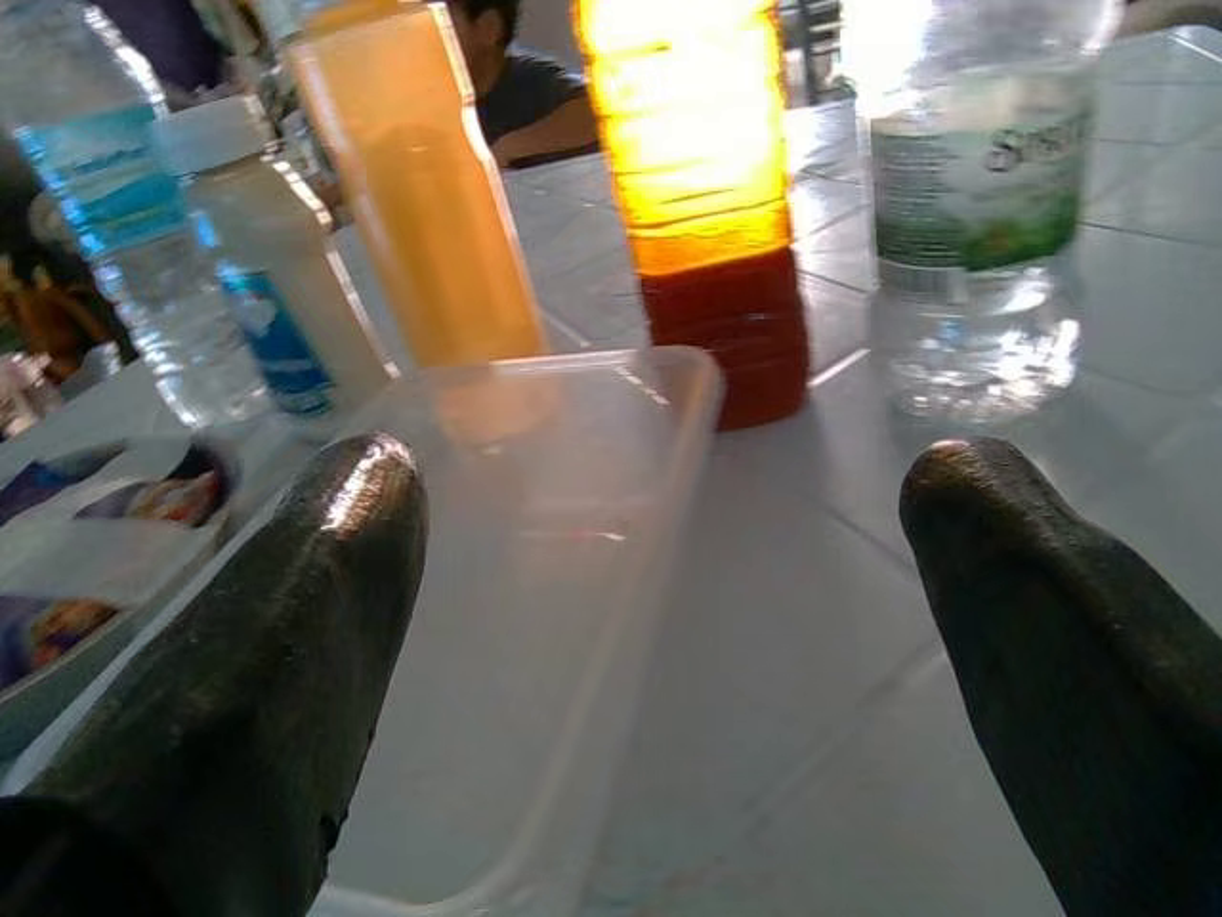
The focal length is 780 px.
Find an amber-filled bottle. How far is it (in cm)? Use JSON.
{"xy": [684, 71], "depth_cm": 22.7}
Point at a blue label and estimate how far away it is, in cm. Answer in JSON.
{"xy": [96, 161], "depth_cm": 33.0}
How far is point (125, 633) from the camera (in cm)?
22.7
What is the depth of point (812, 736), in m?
0.161
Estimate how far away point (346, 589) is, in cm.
7.3
